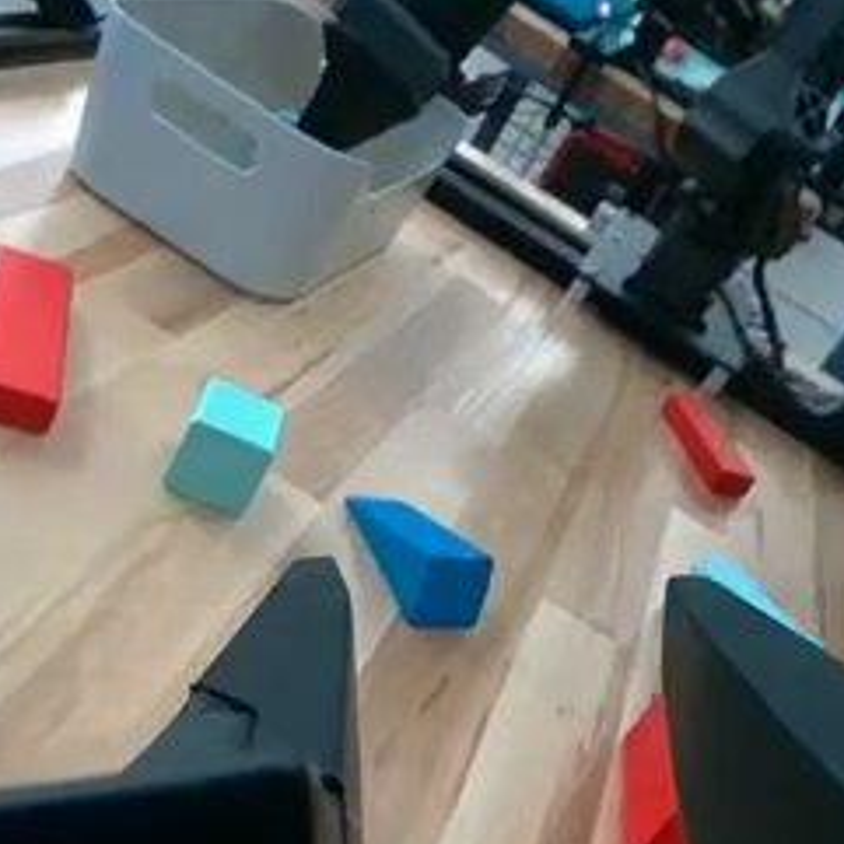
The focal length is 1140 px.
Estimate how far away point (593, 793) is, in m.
0.371
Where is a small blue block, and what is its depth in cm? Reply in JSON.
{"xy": [436, 569], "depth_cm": 39.1}
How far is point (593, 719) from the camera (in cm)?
40.3
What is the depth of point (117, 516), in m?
0.360
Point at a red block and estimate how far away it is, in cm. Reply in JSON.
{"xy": [15, 351], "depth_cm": 37.6}
